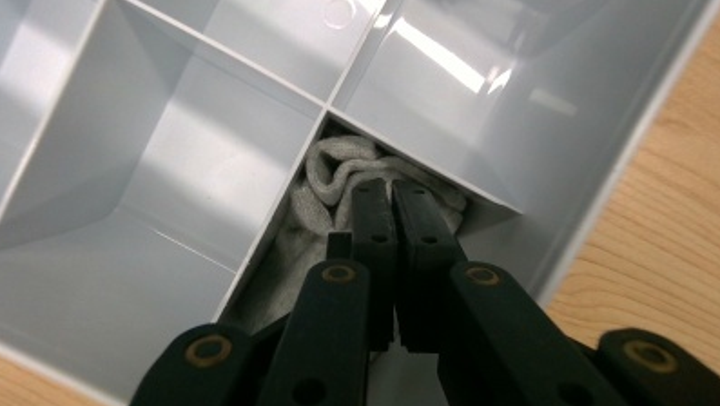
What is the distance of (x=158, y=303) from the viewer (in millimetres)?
121

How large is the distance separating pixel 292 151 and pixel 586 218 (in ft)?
0.35

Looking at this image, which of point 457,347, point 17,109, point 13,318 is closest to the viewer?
point 457,347

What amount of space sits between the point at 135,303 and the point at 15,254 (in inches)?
1.34

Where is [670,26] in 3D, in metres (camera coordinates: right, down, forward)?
(0.069, -0.039, 0.087)

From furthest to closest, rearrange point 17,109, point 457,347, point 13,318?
1. point 17,109
2. point 13,318
3. point 457,347

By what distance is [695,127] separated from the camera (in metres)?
0.16

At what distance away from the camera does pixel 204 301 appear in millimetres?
133

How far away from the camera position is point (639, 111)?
0.08 metres

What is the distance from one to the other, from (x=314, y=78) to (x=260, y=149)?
0.114 ft

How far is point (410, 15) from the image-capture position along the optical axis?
15.1 cm

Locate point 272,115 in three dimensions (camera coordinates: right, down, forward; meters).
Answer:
(-0.034, -0.034, 0.152)

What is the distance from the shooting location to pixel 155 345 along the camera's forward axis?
0.10m

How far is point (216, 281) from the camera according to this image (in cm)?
14.7

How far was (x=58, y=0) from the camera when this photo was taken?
14.5 centimetres

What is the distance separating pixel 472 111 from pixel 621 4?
5.7cm

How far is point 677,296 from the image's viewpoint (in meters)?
0.17

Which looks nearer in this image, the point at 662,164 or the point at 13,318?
the point at 13,318

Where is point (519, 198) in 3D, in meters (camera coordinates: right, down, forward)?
(0.045, -0.001, 0.111)

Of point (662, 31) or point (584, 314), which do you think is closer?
point (662, 31)

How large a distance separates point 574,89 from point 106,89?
0.445 ft

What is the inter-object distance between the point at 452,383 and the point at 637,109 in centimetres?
6.8
